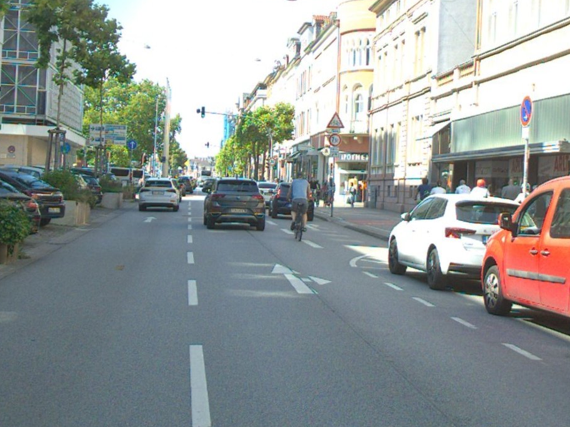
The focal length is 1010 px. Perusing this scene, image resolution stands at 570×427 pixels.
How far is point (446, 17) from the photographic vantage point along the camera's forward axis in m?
47.7

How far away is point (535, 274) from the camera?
11.7 m

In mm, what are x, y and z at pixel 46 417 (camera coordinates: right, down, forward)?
(-1539, 1255, 6548)

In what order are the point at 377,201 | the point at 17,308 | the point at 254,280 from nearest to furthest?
the point at 17,308 < the point at 254,280 < the point at 377,201

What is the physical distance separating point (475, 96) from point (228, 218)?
14549 millimetres

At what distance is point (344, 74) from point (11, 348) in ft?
232

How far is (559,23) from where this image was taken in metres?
31.3

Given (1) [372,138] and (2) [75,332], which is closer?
(2) [75,332]

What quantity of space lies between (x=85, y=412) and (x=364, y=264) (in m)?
13.5

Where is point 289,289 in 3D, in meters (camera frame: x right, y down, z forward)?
(0.07, 1.01, 14.21)

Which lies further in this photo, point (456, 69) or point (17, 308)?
point (456, 69)

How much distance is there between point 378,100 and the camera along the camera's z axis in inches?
2448

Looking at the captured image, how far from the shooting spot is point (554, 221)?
1146cm

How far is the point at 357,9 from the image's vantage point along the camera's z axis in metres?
76.9

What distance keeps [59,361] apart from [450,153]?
3282cm

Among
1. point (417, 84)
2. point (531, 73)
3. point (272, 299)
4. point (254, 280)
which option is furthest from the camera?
point (417, 84)

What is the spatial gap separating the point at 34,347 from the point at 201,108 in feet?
229

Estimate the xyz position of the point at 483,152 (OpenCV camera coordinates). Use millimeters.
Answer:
(6964, -2043, 35376)

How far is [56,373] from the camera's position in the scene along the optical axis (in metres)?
7.94

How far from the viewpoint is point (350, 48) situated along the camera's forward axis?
7784cm

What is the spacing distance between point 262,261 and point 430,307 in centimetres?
657

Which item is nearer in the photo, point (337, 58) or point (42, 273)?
point (42, 273)

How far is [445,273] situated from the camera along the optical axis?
51.1 ft
